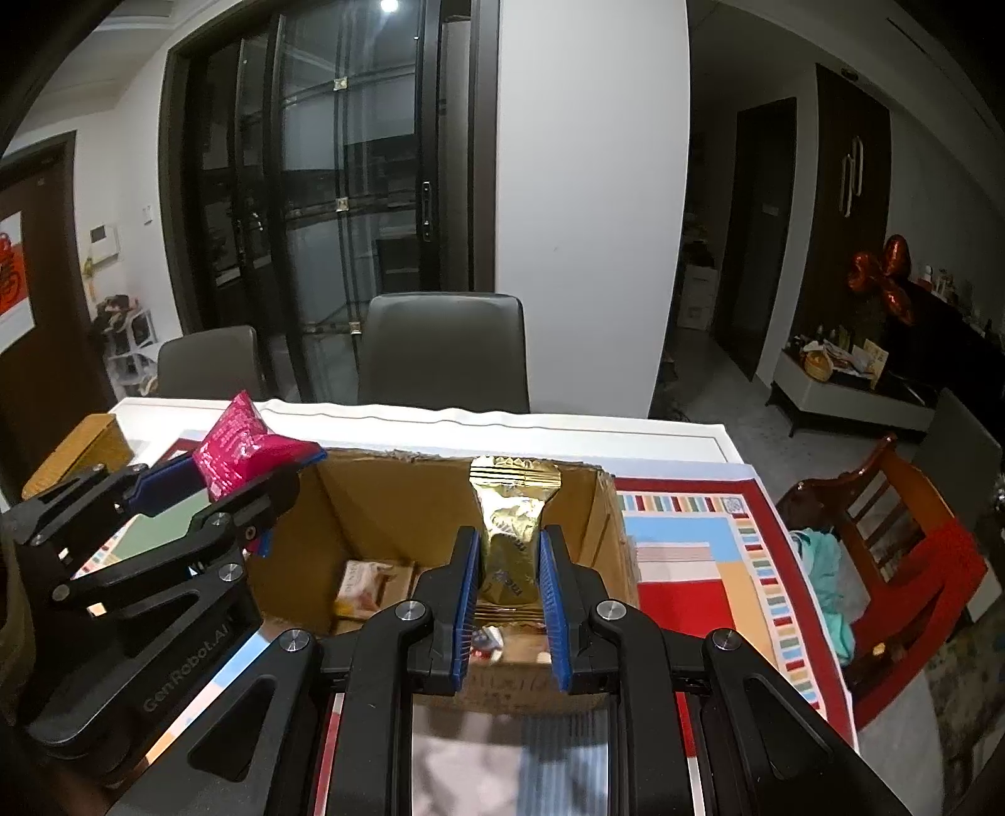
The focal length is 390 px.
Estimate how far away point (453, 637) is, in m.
0.070
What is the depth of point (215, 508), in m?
0.097
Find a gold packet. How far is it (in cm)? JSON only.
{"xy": [514, 488], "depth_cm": 12.2}
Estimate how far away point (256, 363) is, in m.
0.702
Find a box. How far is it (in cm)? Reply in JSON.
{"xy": [399, 508], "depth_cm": 30.5}
